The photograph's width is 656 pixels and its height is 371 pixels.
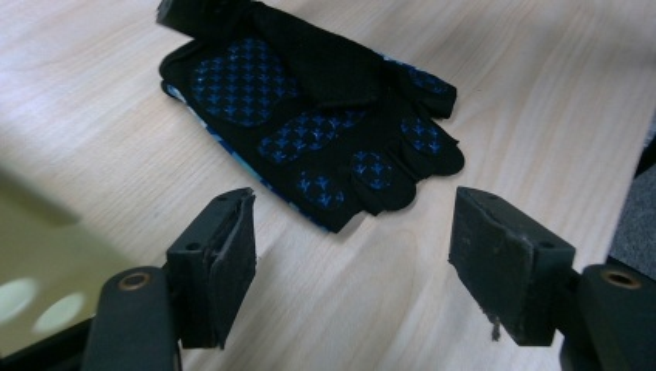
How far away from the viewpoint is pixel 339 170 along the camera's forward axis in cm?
12.6

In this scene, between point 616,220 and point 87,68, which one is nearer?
point 616,220

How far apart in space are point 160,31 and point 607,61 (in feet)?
0.764

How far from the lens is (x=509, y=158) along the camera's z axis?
0.466 ft

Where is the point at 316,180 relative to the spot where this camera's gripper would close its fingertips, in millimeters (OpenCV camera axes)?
(-14, -10, 9)

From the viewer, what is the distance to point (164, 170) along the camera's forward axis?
133 millimetres

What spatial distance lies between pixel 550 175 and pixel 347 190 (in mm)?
87

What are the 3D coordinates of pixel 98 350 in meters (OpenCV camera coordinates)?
(-0.034, 0.024, 0.049)

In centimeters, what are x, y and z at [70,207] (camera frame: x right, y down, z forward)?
(-9.6, 0.8, 12.4)

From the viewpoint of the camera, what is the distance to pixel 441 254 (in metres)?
0.121

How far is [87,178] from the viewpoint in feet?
0.427

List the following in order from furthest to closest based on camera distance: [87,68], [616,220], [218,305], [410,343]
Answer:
[87,68], [616,220], [410,343], [218,305]

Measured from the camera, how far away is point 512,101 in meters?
0.158

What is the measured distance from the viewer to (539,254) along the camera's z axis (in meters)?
0.066

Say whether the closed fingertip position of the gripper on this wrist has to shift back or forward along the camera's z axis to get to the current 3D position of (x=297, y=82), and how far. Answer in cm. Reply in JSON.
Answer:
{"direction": "forward", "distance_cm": 3.0}

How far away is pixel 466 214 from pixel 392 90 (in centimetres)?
7.7

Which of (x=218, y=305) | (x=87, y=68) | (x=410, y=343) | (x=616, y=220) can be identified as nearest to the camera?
(x=218, y=305)

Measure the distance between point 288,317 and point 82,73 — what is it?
0.148 meters

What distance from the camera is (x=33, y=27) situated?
6.70 inches

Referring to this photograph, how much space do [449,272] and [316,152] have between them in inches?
2.56

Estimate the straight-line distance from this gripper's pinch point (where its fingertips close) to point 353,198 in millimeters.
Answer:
11

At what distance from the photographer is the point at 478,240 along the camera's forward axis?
8.2 cm

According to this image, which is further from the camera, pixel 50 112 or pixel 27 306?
pixel 50 112

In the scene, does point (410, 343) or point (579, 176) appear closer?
point (410, 343)

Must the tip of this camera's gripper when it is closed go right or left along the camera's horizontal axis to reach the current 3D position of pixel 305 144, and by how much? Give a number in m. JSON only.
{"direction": "left", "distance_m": 0.018}

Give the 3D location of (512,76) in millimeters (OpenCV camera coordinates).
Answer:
(92, -54, 166)

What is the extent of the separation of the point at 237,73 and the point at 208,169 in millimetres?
44
